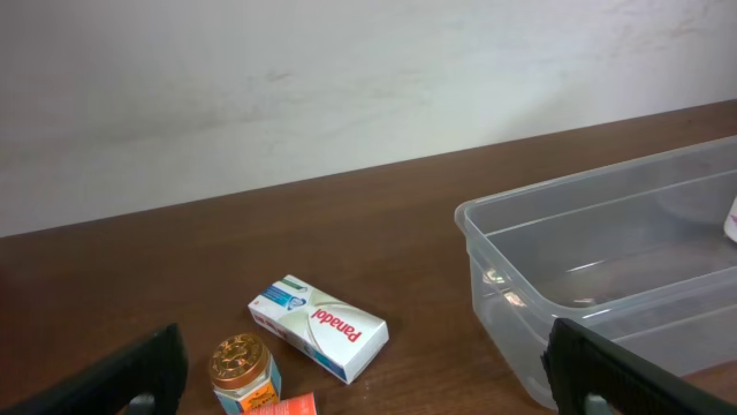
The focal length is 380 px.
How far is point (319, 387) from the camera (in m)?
0.282
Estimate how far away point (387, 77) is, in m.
0.567
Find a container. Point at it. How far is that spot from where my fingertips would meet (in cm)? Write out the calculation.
Where the fingertips would meet: at (365, 341), depth ≈ 9.5 cm
Container: at (244, 372), depth ≈ 23.9 cm
Forward = object depth - fingertip depth = 23.9 - 9.5 = 14.4 cm
Right of the fingertips ≈ -7.9 cm
Down from the fingertips ≈ 7.1 cm
Straight-line distance = √(forward² + right² + down²) = √(14.4² + (-7.9)² + 7.1²) = 17.9 cm
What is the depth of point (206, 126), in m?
0.562
